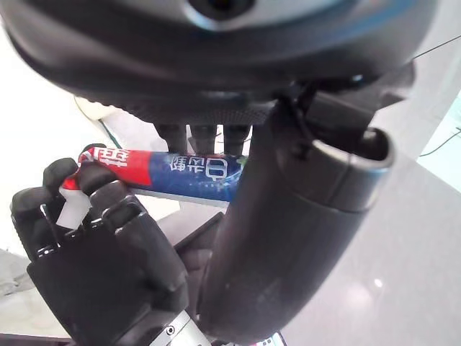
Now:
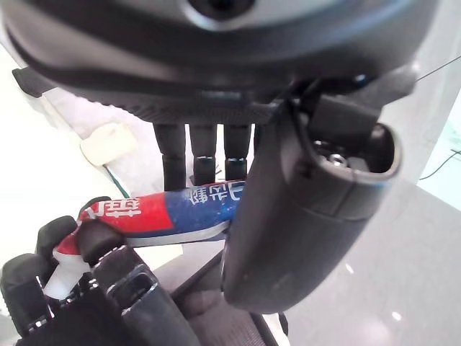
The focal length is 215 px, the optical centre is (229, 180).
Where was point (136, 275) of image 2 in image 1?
on the gripper
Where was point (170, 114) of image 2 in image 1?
on the gripper
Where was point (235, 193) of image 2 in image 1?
moved
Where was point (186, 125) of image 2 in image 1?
on the gripper
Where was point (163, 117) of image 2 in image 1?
on the gripper
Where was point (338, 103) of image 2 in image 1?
on the gripper
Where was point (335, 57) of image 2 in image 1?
on the gripper
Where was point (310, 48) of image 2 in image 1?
on the gripper
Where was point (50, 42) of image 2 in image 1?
on the gripper
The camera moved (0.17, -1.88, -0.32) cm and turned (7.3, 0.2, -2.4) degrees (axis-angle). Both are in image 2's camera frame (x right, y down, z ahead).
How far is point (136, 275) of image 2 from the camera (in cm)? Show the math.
Match in image 1: it moves with the camera, so can't triangulate
Depth ≈ 7.6 cm
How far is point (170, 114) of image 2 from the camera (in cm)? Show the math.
Match in image 1: it moves with the camera, so can't triangulate
Depth ≈ 5.8 cm
